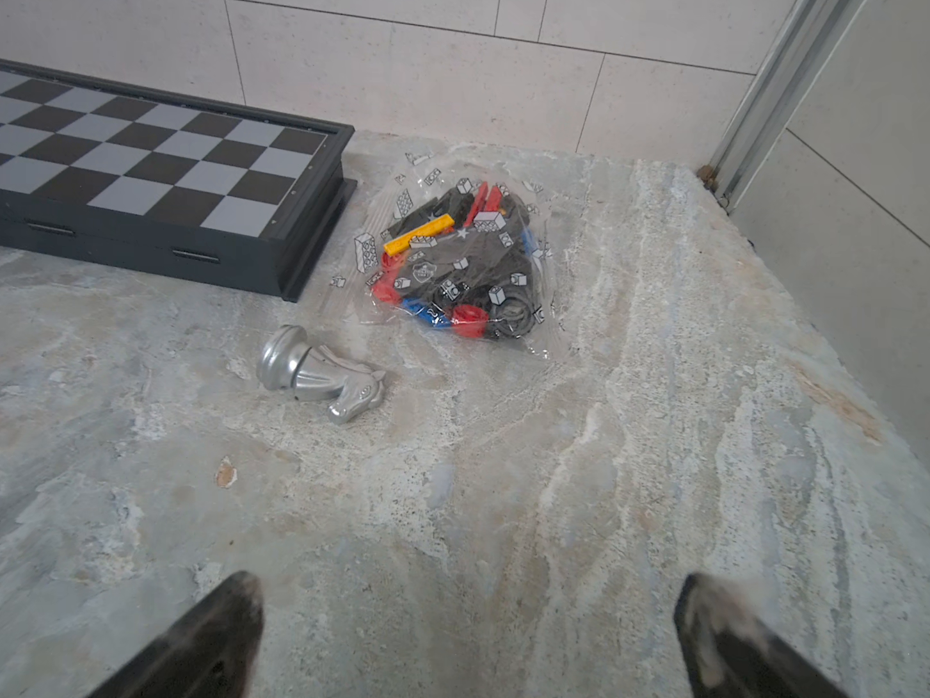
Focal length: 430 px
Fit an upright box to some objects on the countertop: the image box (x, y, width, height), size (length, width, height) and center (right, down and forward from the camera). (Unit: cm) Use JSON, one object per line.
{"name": "silver chess knight", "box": [257, 325, 128, 99], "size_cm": [5.0, 2.6, 2.8], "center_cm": [-6.3, 1.3, 19.1]}

